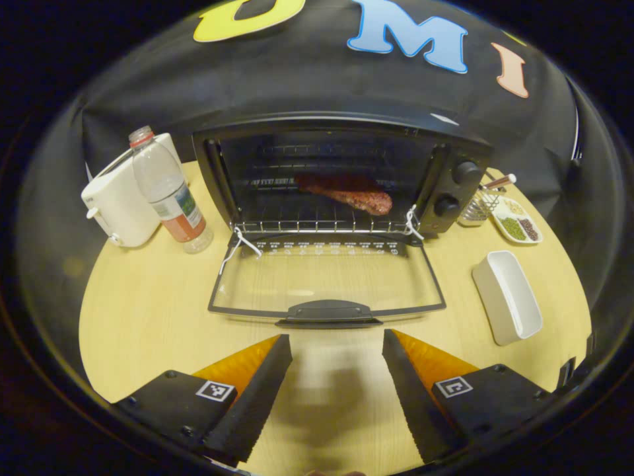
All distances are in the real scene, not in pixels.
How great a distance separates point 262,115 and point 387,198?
0.613 ft

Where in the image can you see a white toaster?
(119, 201)

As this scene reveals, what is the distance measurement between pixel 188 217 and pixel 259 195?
120mm

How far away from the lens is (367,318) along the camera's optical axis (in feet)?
0.642

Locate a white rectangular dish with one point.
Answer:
[510, 297]

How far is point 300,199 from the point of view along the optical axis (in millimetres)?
319

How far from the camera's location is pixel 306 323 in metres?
0.211

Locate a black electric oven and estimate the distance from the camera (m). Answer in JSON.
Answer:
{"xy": [457, 158], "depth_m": 0.183}

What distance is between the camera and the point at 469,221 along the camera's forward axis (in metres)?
0.308

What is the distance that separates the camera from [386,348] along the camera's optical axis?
0.131 m

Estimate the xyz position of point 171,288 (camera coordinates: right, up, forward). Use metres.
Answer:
(-0.219, -0.083, 0.252)

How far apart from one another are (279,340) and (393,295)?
0.553 feet

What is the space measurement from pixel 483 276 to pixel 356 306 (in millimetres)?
196

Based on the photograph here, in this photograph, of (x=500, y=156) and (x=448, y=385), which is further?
(x=500, y=156)

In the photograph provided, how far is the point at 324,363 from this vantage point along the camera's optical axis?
7.50 inches

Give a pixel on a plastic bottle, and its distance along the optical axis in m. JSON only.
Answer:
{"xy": [170, 192], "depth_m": 0.210}

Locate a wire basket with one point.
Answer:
[477,208]

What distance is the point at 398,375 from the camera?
91mm

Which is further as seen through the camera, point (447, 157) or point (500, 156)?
point (500, 156)

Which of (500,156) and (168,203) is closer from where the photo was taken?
(168,203)

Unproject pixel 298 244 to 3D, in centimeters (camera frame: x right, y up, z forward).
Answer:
(-2.8, -1.1, 30.7)

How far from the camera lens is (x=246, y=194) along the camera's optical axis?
299mm
